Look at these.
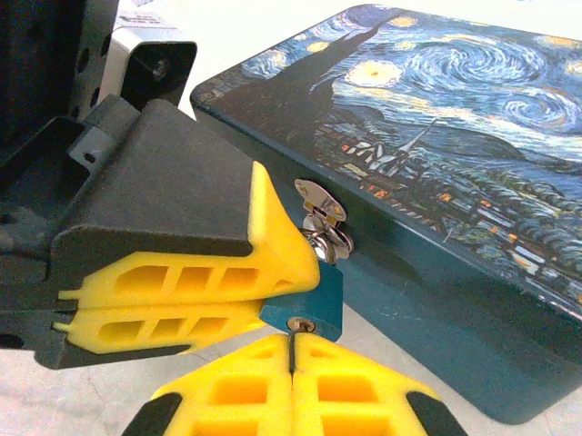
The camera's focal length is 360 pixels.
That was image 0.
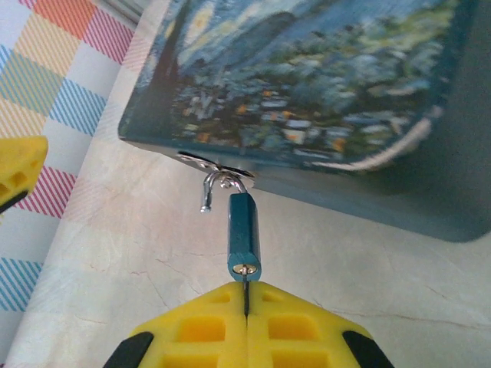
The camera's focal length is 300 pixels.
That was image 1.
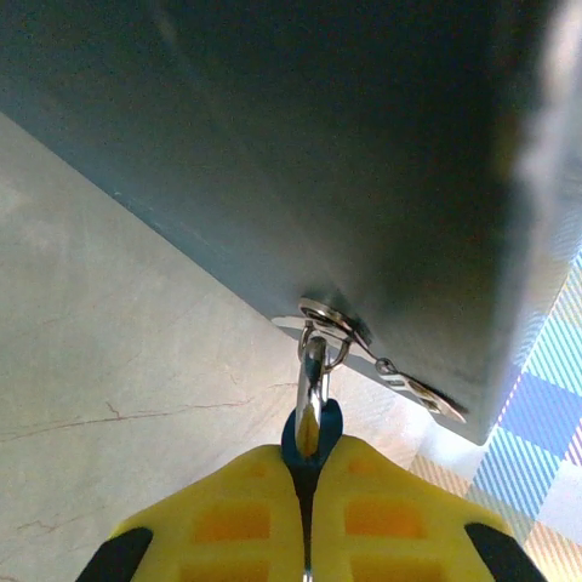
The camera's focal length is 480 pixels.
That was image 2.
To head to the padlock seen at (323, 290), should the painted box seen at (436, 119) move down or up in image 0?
Down
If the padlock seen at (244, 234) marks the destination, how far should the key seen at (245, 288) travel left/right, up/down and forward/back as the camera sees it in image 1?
Left by 0.0 inches, then up by 0.5 inches, then forward by 0.6 inches
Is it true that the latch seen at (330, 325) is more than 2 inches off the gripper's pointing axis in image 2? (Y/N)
N
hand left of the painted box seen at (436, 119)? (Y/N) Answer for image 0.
Y
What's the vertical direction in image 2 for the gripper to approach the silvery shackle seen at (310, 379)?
Up
